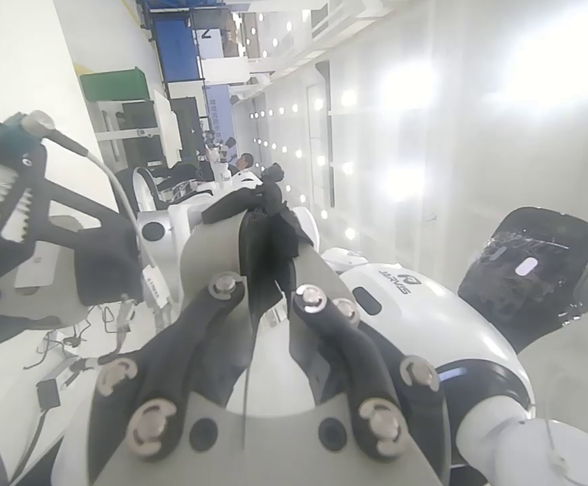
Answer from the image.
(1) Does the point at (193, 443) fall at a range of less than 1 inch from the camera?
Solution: No
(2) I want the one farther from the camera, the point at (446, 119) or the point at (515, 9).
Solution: The point at (446, 119)
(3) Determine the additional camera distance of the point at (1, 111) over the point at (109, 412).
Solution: About 11.1 inches
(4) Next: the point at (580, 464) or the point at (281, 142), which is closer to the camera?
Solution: The point at (580, 464)
